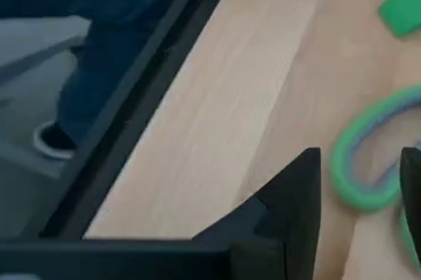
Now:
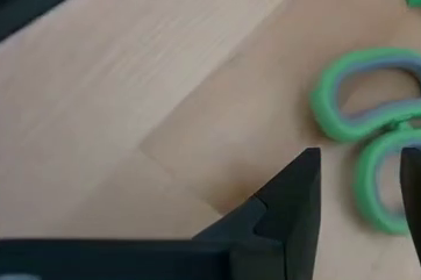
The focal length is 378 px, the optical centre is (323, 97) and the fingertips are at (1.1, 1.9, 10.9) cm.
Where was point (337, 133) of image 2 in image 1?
[368, 204]
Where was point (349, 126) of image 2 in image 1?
[377, 192]
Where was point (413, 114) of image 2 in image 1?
out of view
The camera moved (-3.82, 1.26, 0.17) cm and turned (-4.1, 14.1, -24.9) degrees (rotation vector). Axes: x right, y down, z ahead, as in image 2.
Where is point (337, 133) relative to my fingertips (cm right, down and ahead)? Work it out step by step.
Same point in image 1: (368, 204)
Lens distortion: small
Without the rotation = (368, 204) rotated by (4.1, -14.1, 24.9) degrees = (234, 166)
Shift in x = 234 - 337 = -103 px
Pixels from centre = 234 - 323 = -89 px
Depth = (focal length · move right - pixels from centre · move ahead) / shift = (378 · (-3.82) - (-89) · 0.17) / (-103) = (-1443.96 - (-15.13)) / (-103) = -1428.83 / (-103) = 13.9 cm
Right of the camera = (x - centre x) · depth / focal length = (337 - 323) · 13.9 / 378 = 0.5 cm
Down from the camera = (y - centre y) · depth / focal length = (133 - 97) · 13.9 / 378 = 1.3 cm
Offset = (right, down, depth) - fingertips = (0.5, 1.3, 13.9) - (1.1, 1.9, 10.9) = (-0.6, -0.6, 3.0) cm
If I closed now, would that point be between the fingertips? no
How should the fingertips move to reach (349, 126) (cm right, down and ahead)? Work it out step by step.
Same point in image 1: (377, 192)
Lens distortion: small
Without the rotation = (377, 192) rotated by (4.1, -14.1, 24.9) degrees = (247, 159)
Shift in x = 247 - 349 = -102 px
Pixels from centre = 247 - 323 = -76 px
Depth = (focal length · move right - pixels from centre · move ahead) / shift = (378 · (-3.82) - (-76) · 0.17) / (-102) = (-1443.96 - (-12.92)) / (-102) = -1431.04 / (-102) = 14.0 cm
Right of the camera = (x - centre x) · depth / focal length = (349 - 323) · 14.0 / 378 = 1.0 cm
Down from the camera = (y - centre y) · depth / focal length = (126 - 97) · 14.0 / 378 = 1.1 cm
Offset = (right, down, depth) - fingertips = (1.0, 1.1, 14.0) - (1.1, 1.9, 10.9) = (-0.1, -0.8, 3.1) cm
If I closed now, would that point be between the fingertips? no
